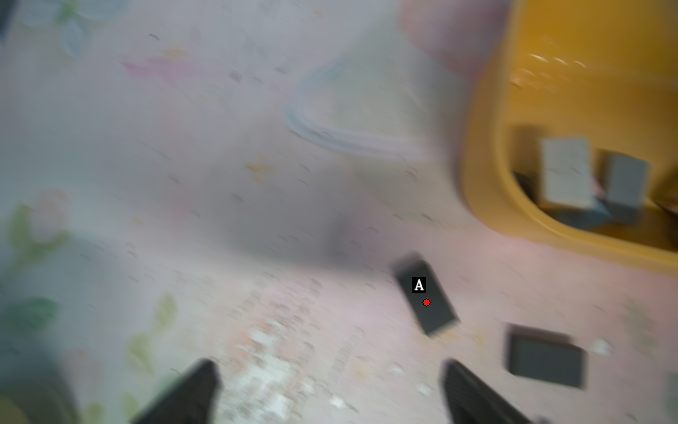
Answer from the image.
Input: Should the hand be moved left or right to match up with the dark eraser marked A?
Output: The answer is right.
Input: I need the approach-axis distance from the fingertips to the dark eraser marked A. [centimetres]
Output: Roughly 6.6 cm ahead of the tips.
